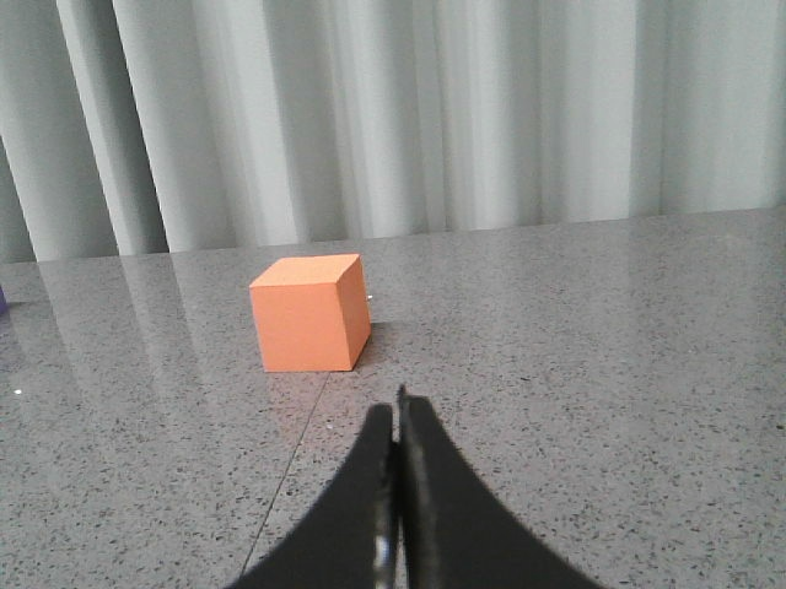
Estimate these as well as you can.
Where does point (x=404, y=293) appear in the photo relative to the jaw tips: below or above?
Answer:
above
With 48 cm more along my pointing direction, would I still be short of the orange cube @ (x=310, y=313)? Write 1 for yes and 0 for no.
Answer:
0
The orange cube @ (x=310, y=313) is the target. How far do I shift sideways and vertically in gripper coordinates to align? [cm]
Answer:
5.5 cm left, then 8.4 cm down
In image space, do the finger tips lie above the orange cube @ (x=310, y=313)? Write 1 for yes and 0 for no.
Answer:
0
